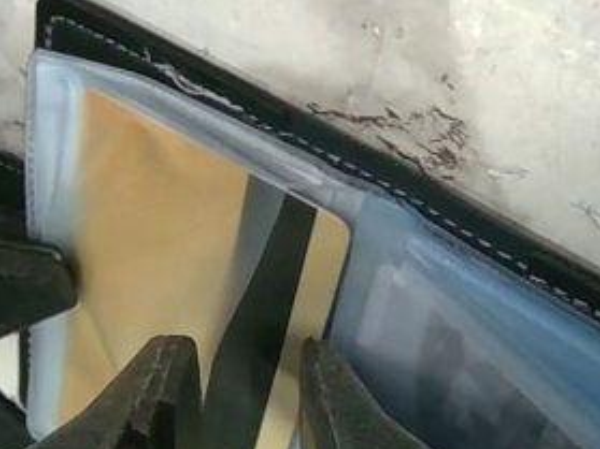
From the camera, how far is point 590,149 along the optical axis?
11.7 cm

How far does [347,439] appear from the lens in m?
0.10

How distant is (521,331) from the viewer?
122mm

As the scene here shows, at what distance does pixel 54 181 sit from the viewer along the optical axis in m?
0.17

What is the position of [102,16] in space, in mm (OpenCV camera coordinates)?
(-35, -37, 164)

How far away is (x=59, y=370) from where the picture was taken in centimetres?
19.2

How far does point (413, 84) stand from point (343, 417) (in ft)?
0.16

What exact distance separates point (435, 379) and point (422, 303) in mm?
11

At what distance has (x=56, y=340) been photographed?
18.9 cm

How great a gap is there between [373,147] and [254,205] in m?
0.02

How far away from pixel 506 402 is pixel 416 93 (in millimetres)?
44

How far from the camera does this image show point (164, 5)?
0.15 meters

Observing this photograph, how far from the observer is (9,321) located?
17.4 centimetres

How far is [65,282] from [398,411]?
0.232 feet

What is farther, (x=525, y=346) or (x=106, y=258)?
(x=106, y=258)

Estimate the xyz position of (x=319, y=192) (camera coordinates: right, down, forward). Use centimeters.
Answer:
(0.3, -0.5, 14.0)

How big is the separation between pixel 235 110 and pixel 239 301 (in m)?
0.03

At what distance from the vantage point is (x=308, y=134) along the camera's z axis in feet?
0.46

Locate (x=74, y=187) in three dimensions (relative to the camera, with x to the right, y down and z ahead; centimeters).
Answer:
(-4.1, -0.7, 16.9)
